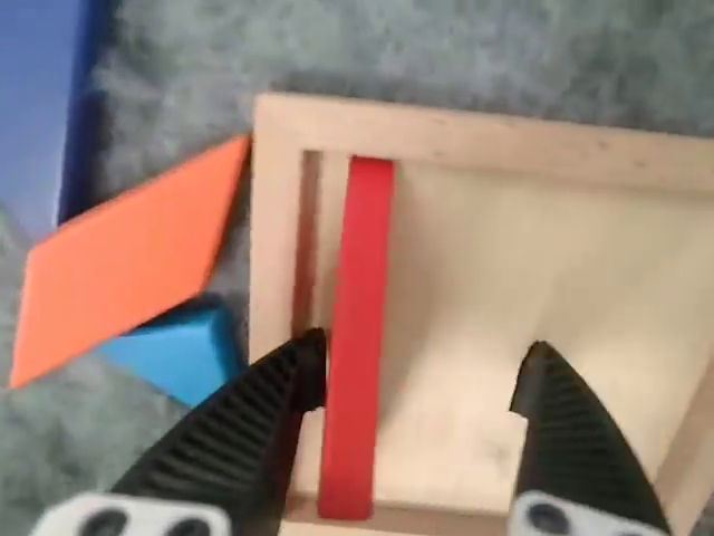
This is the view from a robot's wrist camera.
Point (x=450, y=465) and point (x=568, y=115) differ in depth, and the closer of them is point (x=568, y=115).
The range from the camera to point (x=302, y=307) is 0.117 metres.
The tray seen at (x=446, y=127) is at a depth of 0.096 metres.
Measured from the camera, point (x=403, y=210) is 0.108 metres away.
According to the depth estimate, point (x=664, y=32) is 0.097 metres from the camera.
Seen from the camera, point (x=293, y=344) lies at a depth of 0.112 metres.
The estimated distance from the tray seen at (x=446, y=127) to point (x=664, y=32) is 0.046 metres.
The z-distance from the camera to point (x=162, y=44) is 0.100 metres.
